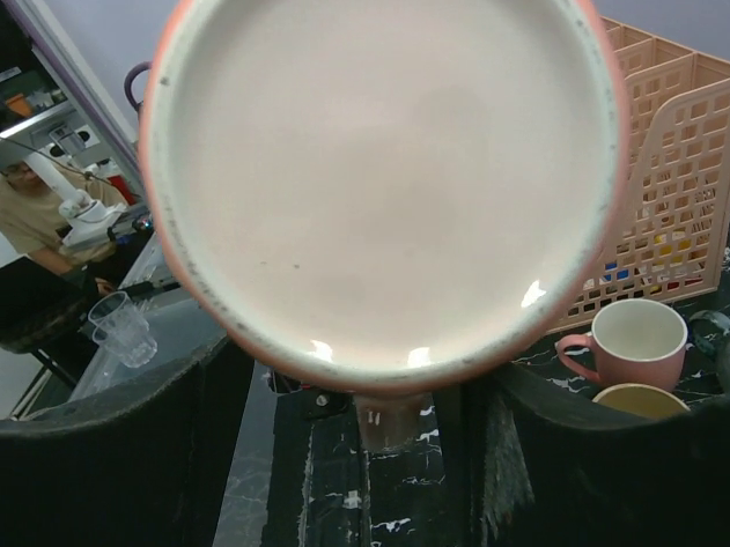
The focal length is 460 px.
> Range to the spot at 360,183?
(A) 4.3 cm
(B) 13.7 cm
(C) 7.7 cm
(C)
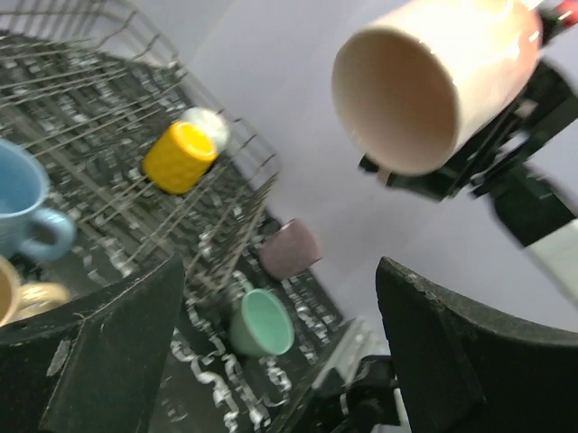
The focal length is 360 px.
> Range to the spot at 246,209?
(A) 46.5 cm
(B) 72.4 cm
(B)
